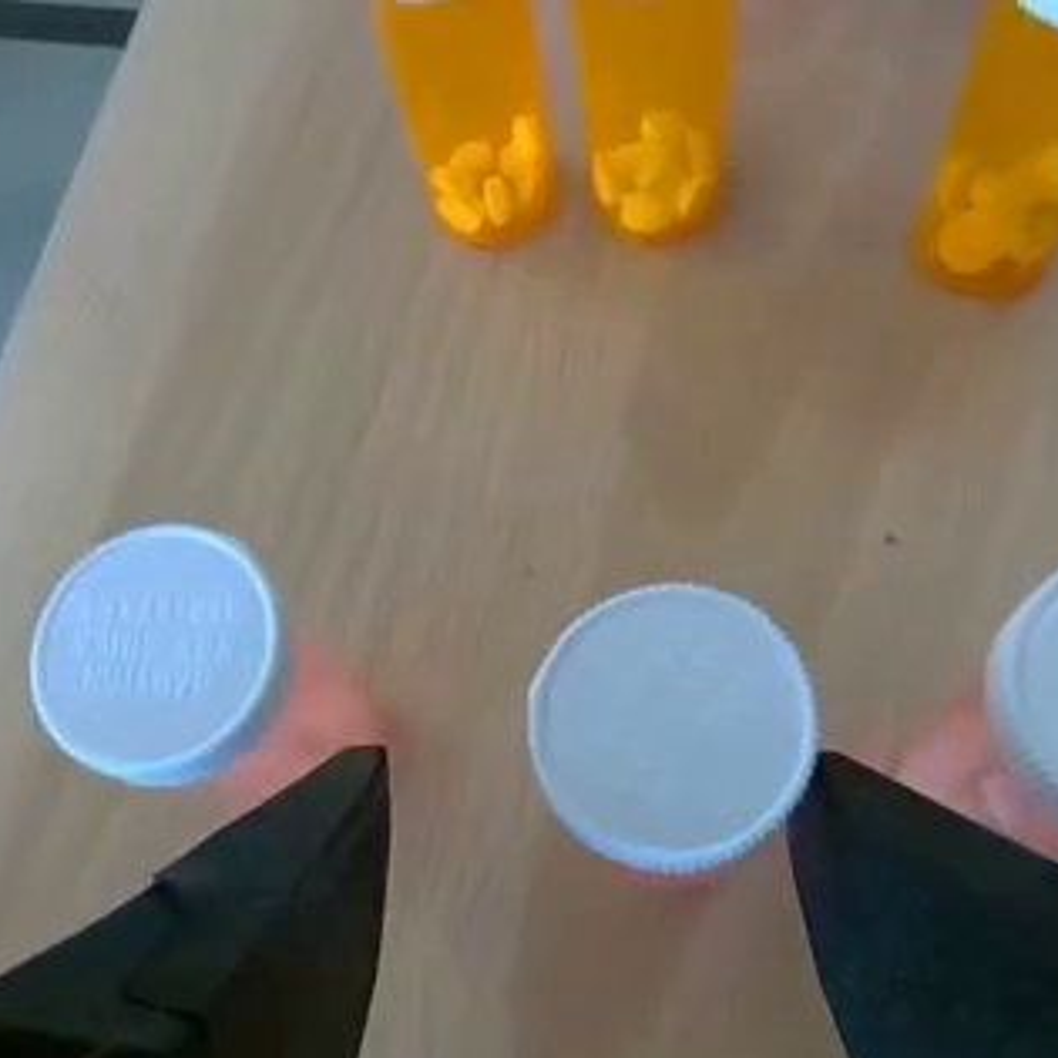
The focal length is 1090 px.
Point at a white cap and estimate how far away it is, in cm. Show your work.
Location: (673, 707)
Opposite edges: (611, 603), (737, 856)
Apparent size = sqrt((737 - 611)**2 + (856 - 603)**2) = 283 px
Real size ~ 2.6 cm
Distance = focal length * real size / apparent size = 1090 * 2.6 / 283 = 10.0 cm
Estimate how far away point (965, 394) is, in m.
0.168
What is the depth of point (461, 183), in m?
0.179
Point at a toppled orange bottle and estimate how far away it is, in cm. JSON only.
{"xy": [673, 68], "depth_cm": 15.0}
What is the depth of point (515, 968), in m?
0.150
